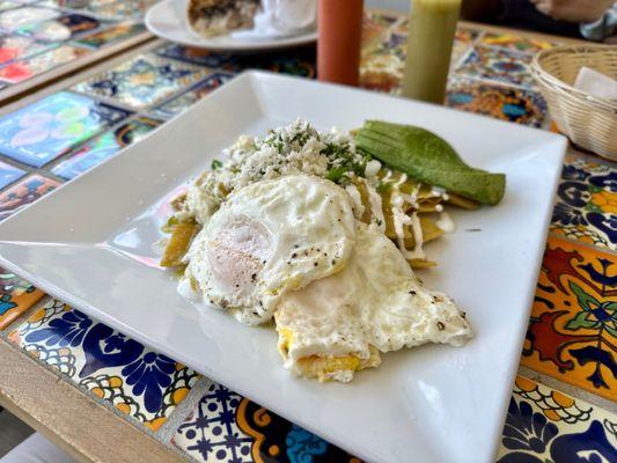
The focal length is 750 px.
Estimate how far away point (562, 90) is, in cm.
49.5
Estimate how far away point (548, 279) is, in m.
0.420
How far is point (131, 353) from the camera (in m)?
0.375
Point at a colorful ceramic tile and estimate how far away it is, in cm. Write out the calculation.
Pixel: (107, 362)
Endpoints: (26, 321), (181, 399)
Size in pixels = sqrt((181 - 26)^2 + (399 - 321)^2) = 174 px
Actual size: about 8.6 cm
Distance from the camera = focal length * actual size / size in pixels = 750 * 8.6 / 174 = 37.1 cm
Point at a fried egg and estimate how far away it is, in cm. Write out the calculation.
Pixel: (362, 313)
Endpoints: (279, 338), (448, 296)
Size in pixels = sqrt((448 - 279)^2 + (338 - 296)^2) = 174 px
Actual size: about 8.4 cm
Distance from the camera = focal length * actual size / size in pixels = 750 * 8.4 / 174 = 36.2 cm
